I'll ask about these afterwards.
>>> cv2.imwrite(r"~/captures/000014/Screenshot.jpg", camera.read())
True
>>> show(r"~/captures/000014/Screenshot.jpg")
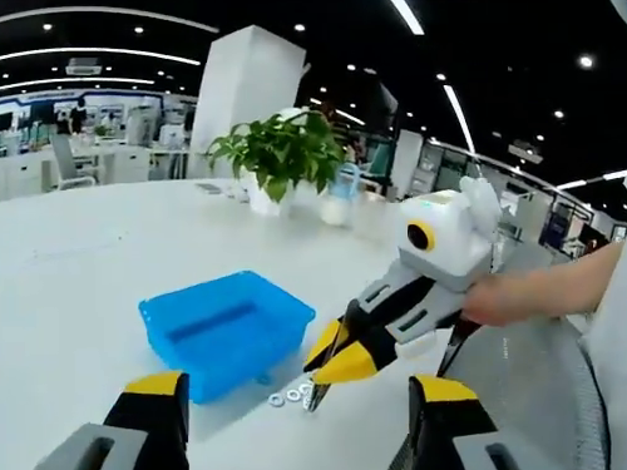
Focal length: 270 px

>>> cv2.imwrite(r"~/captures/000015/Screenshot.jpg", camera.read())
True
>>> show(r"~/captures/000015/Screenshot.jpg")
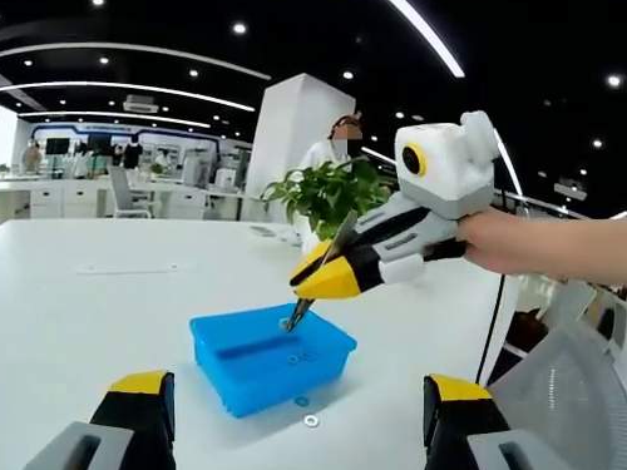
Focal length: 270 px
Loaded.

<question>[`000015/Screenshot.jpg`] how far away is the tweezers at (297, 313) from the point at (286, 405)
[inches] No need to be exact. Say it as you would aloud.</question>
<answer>Five inches.</answer>
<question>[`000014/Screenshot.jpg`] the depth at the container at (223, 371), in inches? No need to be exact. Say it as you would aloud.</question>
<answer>Eight inches.</answer>
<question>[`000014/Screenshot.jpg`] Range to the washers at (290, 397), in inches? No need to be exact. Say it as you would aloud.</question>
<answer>Nine inches.</answer>
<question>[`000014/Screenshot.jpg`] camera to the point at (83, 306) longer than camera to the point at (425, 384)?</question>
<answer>Yes.</answer>
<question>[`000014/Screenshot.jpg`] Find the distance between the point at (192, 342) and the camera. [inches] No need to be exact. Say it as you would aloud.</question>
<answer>Ten inches.</answer>
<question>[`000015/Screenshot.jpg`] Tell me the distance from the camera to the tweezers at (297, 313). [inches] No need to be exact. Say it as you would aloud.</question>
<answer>Nine inches.</answer>
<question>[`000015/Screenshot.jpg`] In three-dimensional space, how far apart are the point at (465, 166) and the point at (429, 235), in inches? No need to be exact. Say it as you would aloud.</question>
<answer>Two inches.</answer>
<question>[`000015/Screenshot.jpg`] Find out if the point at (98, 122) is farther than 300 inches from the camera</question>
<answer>No.</answer>
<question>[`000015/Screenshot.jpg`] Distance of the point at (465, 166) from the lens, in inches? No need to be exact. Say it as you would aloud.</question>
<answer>Six inches.</answer>
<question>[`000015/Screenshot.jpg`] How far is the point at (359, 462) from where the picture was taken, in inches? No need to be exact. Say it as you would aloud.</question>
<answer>Seven inches.</answer>
